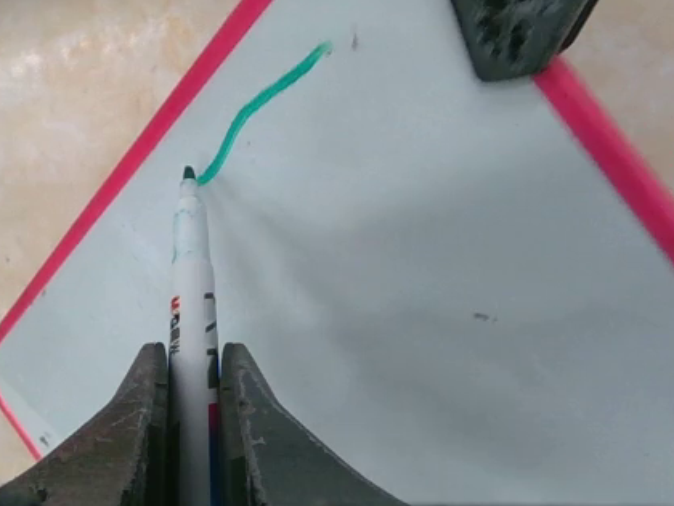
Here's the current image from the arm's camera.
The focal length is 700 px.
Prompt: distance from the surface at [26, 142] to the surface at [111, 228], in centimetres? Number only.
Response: 17

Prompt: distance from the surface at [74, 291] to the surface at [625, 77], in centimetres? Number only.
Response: 31

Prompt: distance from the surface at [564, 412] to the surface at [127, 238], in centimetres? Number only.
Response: 13

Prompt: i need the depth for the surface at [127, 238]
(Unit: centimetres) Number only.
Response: 22

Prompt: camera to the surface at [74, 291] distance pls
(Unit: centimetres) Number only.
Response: 24

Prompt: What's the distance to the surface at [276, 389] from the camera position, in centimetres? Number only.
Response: 21

